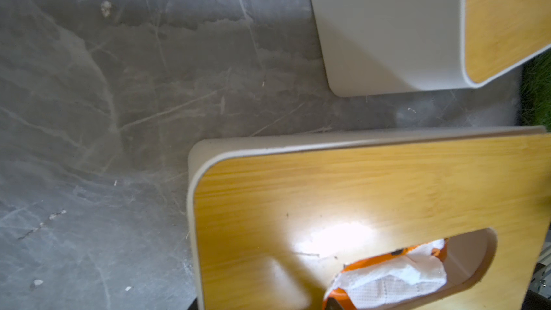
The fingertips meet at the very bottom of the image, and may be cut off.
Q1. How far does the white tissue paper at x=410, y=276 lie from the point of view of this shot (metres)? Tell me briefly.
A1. 0.119 m from the camera.

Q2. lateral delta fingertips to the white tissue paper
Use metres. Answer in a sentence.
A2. My estimate is 0.081 m to the right.

